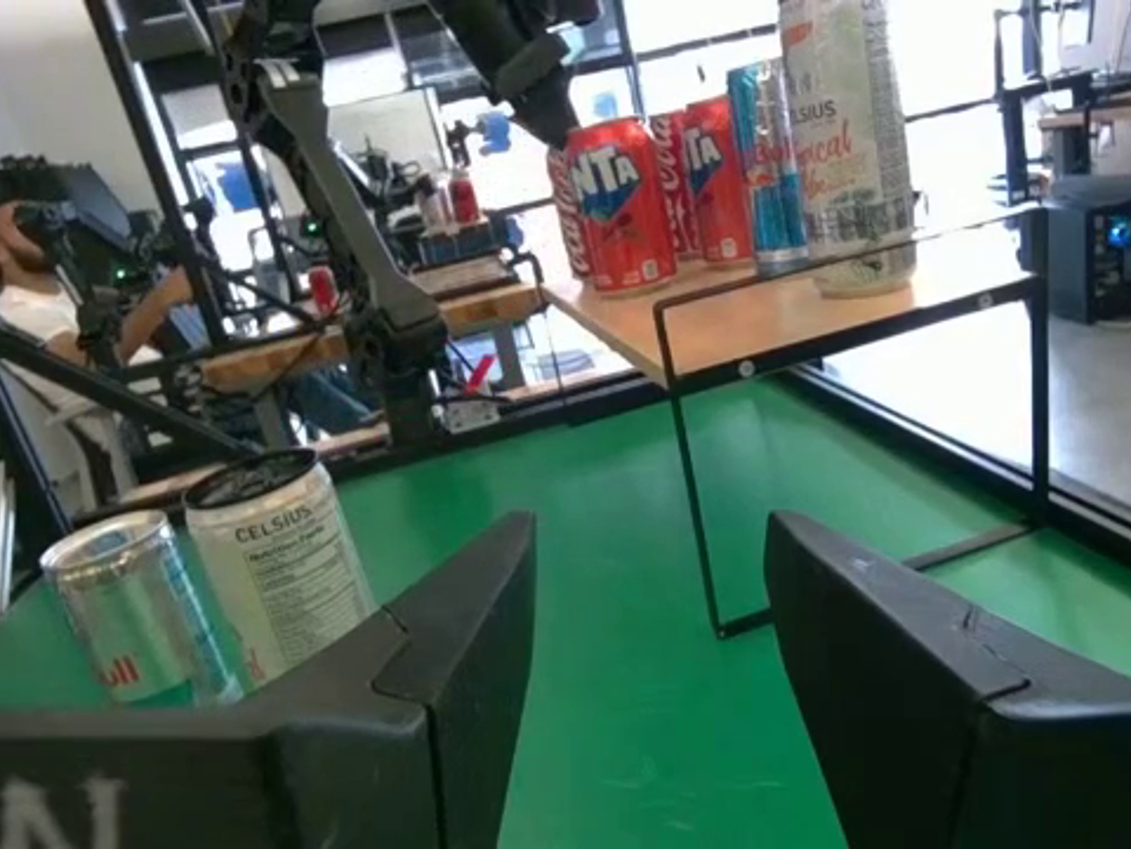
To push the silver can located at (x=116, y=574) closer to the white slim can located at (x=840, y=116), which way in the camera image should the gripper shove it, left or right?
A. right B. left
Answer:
A. right
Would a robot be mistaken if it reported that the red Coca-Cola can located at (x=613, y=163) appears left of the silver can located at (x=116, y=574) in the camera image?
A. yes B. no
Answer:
A. yes
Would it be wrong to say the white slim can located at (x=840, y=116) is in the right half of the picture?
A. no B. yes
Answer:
A. no
